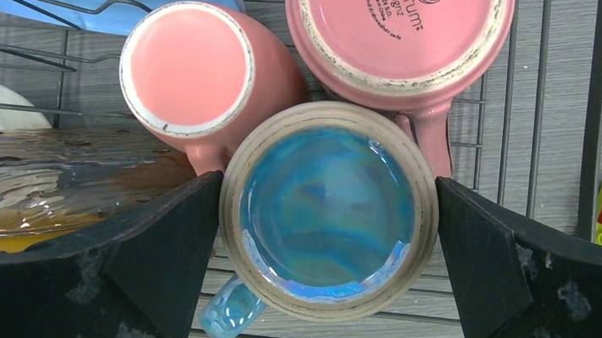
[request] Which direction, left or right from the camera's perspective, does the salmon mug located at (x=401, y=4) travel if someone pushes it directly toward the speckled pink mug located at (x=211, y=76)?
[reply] Left.
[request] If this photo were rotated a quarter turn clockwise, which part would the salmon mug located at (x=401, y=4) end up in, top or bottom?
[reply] Bottom.
